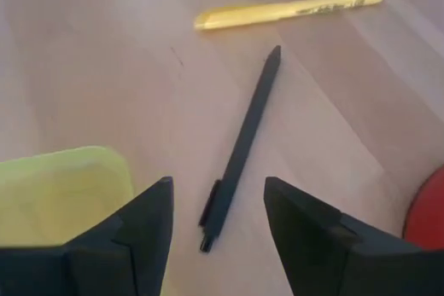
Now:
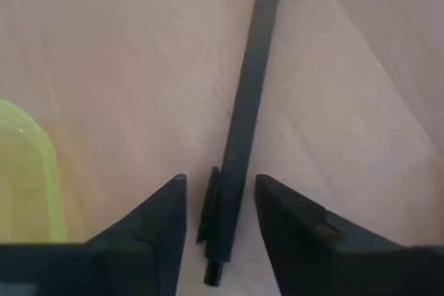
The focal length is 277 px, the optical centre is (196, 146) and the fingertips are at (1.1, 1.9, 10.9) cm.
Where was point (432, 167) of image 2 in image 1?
[382, 181]
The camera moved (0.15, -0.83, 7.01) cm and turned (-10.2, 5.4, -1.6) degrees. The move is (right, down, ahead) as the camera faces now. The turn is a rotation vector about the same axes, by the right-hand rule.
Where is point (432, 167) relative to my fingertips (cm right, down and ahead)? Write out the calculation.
In image 1: (382, 181)
Lens distortion: small
With the camera's turn undone = (382, 181) rotated by (10.2, -5.4, 1.6) degrees = (345, 135)
Disparity in x = 345 - 432 = -87 px
Pixels from centre = 345 - 196 = 149 px
Depth = (focal length × move right - pixels from centre × move ahead) / disparity = (277 × 0.15 - 149 × 7.01) / (-87) = (41.55 - 1044.49) / (-87) = -1002.94 / (-87) = 11.5 cm
Right of the camera ≈ 10.0 cm
Down from the camera ≈ 0.9 cm
Offset = (right, down, depth) - fingertips = (10.0, 0.9, 11.5) - (1.1, 1.9, 10.9) = (8.9, -1.0, 0.6) cm
Between the fingers? no
